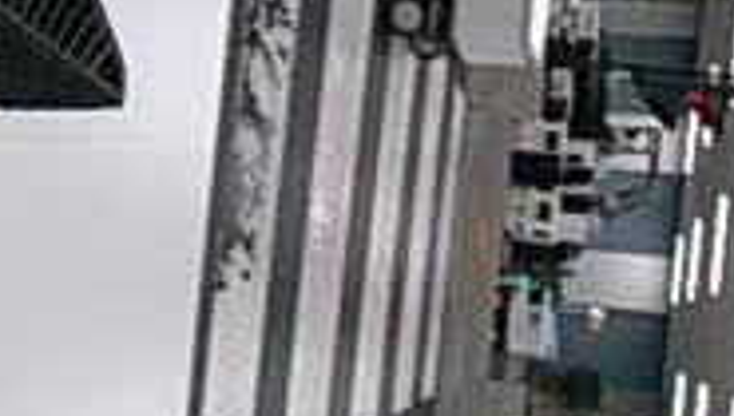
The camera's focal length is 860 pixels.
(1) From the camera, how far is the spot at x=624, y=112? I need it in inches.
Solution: 501.4 inches.
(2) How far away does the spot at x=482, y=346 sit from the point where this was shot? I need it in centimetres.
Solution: It's roughly 726.3 centimetres from the lens.
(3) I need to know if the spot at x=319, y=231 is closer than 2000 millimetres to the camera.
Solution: No
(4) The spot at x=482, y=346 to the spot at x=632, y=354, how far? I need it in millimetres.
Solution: Estimated: 7850 millimetres.
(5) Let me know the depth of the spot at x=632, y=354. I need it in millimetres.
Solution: Roughly 14154 millimetres from the viewpoint.
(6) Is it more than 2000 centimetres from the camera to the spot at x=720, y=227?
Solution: No
